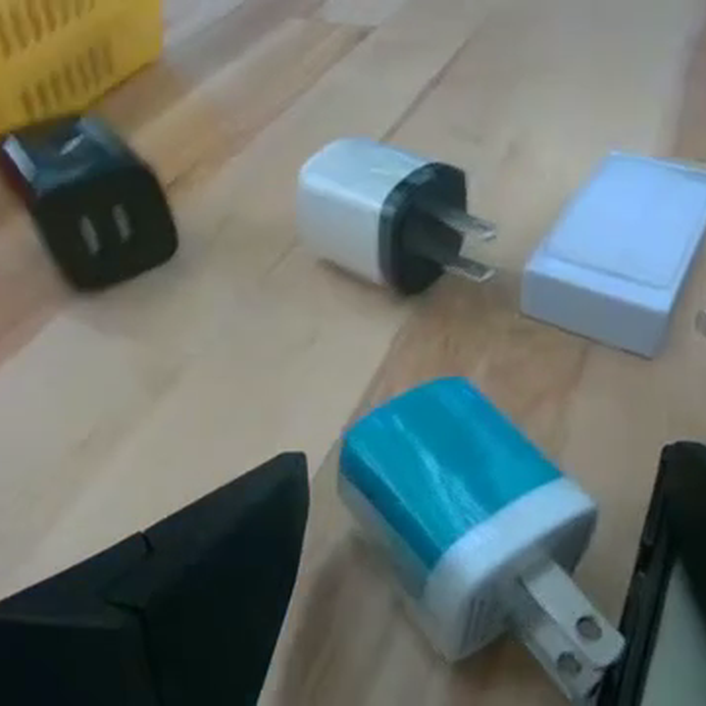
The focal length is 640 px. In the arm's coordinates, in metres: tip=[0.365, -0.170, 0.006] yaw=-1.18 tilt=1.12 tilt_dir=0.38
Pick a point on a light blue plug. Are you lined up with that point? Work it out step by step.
Light blue plug: pixel (463, 504)
Going straight down, the gripper lands at: (496, 470)
Gap right in the picture ≈ -0.006 m
Gap up in the picture ≈ -0.009 m
Picture right, in the arm's axes = (cos(yaw), sin(yaw)) = (cos(-1.18), sin(-1.18)) = (0.381, -0.925)
Picture up, in the arm's axes = (-sin(yaw), cos(yaw)) = (0.925, 0.381)
Move = gap right * picture right + gap up * picture up = -0.006 * (0.381, -0.925) + (-0.009) * (0.925, 0.381) = (-0.011, 0.002) m
New position = tip + move = (0.365, -0.170) + (-0.011, 0.002) = (0.354, -0.168) m
Length of the move = sqrt((-0.011)^2 + 0.002^2) = 0.011 m
Lined up (within 0.02 m)? 0.011 < 0.02, so yes
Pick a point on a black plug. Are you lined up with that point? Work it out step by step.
Black plug: pixel (91, 197)
Going straight down, the gripper lands at: (496, 470)
Gap right in the picture ≈ -0.099 m
Gap up in the picture ≈ 0.080 m
Picture right, in the arm's axes = (cos(yaw), sin(yaw)) = (cos(-1.18), sin(-1.18)) = (0.381, -0.925)
Picture up, in the arm's axes = (-sin(yaw), cos(yaw)) = (0.925, 0.381)
Move = gap right * picture right + gap up * picture up = -0.099 * (0.381, -0.925) + 0.080 * (0.925, 0.381) = (0.036, 0.122) m
New position = tip + move = (0.365, -0.170) + (0.036, 0.122) = (0.401, -0.048) m
Length of the move = sqrt(0.036^2 + 0.122^2) = 0.127 m
Lined up (within 0.02 m)? 0.127 >= 0.02, so no
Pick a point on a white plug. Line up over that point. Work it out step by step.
White plug: pixel (375, 212)
Going straight down, the gripper lands at: (496, 470)
Gap right in the picture ≈ -0.025 m
Gap up in the picture ≈ 0.072 m
Picture right, in the arm's axes = (cos(yaw), sin(yaw)) = (cos(-1.18), sin(-1.18)) = (0.381, -0.925)
Picture up, in the arm's axes = (-sin(yaw), cos(yaw)) = (0.925, 0.381)
Move = gap right * picture right + gap up * picture up = -0.025 * (0.381, -0.925) + 0.072 * (0.925, 0.381) = (0.057, 0.051) m
New position = tip + move = (0.365, -0.170) + (0.057, 0.051) = (0.422, -0.119) m
Length of the move = sqrt(0.057^2 + 0.051^2) = 0.076 m
Lined up before moving (within 0.02 m)? 0.076 >= 0.02, so no
